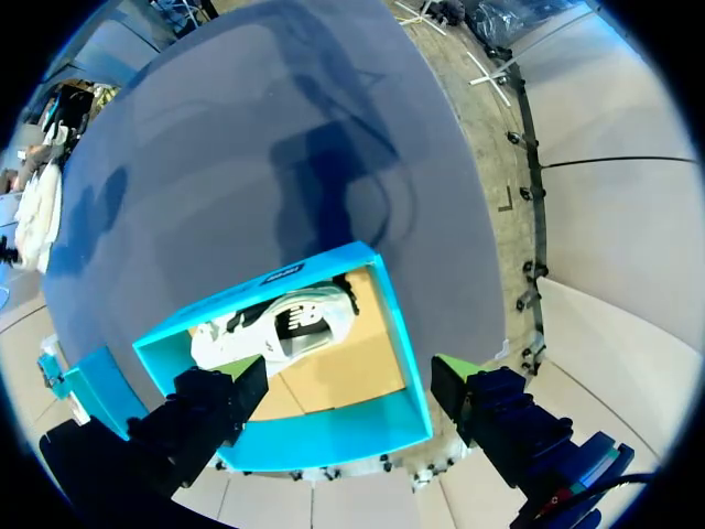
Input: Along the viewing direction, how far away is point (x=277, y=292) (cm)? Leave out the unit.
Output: 21.3
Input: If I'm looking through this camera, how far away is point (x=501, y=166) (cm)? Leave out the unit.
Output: 107.6
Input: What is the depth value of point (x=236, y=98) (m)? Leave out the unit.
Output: 0.284
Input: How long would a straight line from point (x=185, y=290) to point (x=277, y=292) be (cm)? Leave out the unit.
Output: 26.6
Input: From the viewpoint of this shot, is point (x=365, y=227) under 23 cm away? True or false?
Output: False
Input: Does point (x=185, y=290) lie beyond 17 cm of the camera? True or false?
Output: True
